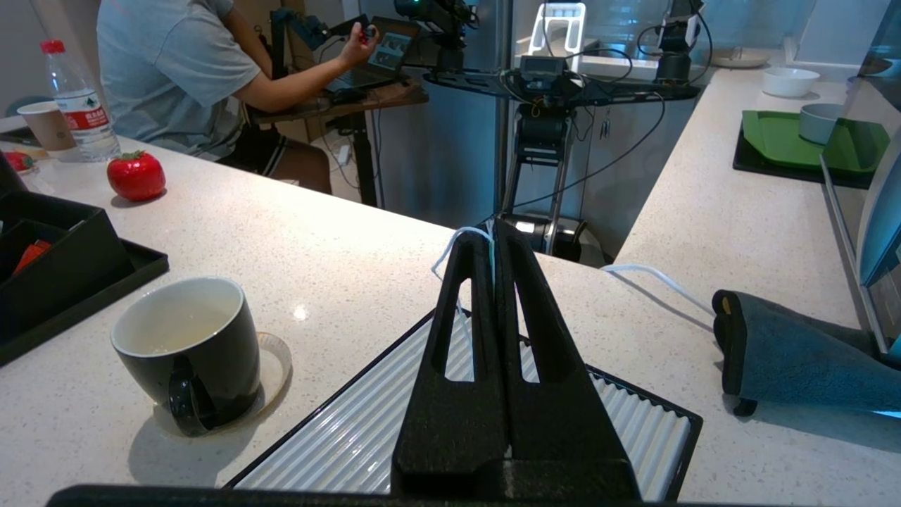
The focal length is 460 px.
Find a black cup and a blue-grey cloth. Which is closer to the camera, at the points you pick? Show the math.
Black cup: at (211, 391), depth ≈ 33.5 cm
Blue-grey cloth: at (177, 65), depth ≈ 113.0 cm
Depths: 33.5 < 113.0
Closer: black cup
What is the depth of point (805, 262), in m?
0.522
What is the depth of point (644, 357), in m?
0.409
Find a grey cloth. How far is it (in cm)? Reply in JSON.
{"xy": [790, 365], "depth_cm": 33.8}
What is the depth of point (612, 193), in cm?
159.0
